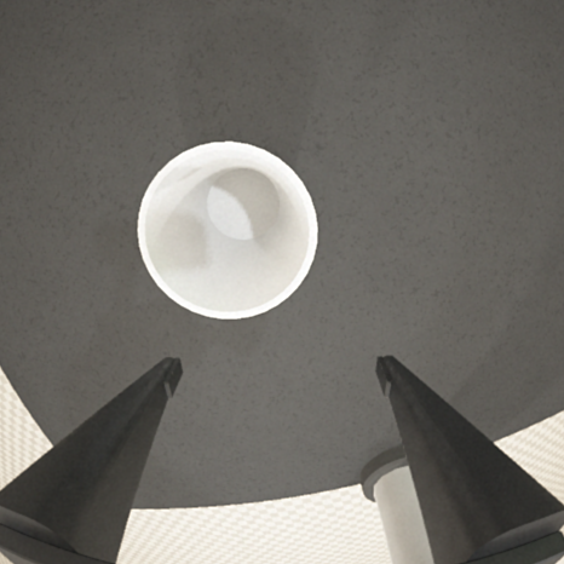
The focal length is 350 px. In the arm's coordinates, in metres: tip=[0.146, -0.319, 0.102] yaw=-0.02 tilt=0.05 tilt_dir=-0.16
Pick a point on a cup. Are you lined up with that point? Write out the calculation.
Cup: pixel (228, 230)
Spot straight below the gripper: (275, 256)
Error right in the picture ≈ -0.032 m
Error up in the picture ≈ 0.021 m
Picture right, in the arm's axes = (cos(yaw), sin(yaw)) = (cos(-0.02), sin(-0.02)) = (1.000, -0.020)
Picture up, in the arm's axes = (-sin(yaw), cos(yaw)) = (0.020, 1.000)
Move = error right × picture right + error up × picture up = -0.032 × (1.000, -0.020) + 0.021 × (0.020, 1.000) = (-0.032, 0.022) m
Goal = tip + move = (0.146, -0.319) + (-0.032, 0.022) = (0.114, -0.297) m
Distance to move = √((-0.032)² + 0.022²) = 0.039 m
Lined up (within 0.02 m)? 0.039 ≥ 0.02, so no
